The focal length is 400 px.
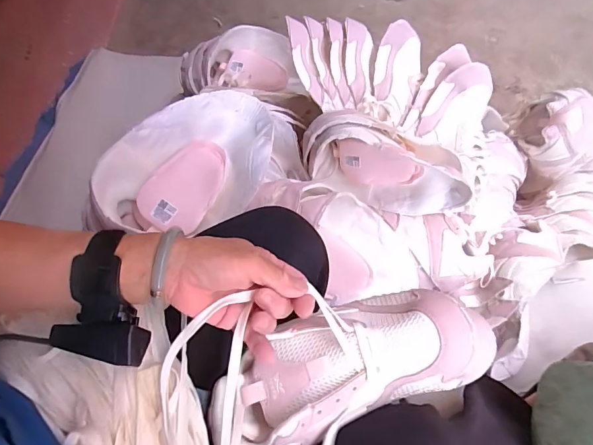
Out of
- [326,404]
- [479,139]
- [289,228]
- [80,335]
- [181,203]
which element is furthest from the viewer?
[479,139]

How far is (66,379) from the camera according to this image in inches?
12.52

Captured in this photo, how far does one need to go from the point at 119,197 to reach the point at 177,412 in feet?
0.922

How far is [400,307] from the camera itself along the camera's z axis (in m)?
0.385

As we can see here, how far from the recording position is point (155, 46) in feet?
3.705

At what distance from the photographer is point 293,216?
1.424 ft

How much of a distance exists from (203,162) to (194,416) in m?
0.284

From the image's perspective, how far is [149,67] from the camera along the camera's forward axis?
108.3 cm

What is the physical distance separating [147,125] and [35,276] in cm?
23.8

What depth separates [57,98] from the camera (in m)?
1.031

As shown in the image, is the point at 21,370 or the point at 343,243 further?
the point at 343,243

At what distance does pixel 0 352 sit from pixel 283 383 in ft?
0.796

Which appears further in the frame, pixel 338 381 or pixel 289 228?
pixel 289 228

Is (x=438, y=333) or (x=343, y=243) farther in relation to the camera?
(x=343, y=243)

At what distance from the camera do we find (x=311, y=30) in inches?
24.08

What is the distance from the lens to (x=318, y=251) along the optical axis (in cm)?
42.3

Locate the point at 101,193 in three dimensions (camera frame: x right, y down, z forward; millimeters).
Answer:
(-233, -35, 467)

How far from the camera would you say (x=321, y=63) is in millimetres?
620

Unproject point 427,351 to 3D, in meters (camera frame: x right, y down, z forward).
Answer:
(0.110, 0.108, 0.347)

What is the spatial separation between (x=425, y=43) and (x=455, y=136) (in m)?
0.690

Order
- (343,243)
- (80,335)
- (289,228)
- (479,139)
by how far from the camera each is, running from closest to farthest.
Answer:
(80,335), (289,228), (343,243), (479,139)

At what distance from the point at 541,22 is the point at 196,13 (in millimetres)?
1089

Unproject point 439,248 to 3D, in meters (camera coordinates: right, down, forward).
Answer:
(0.209, 0.037, 0.598)
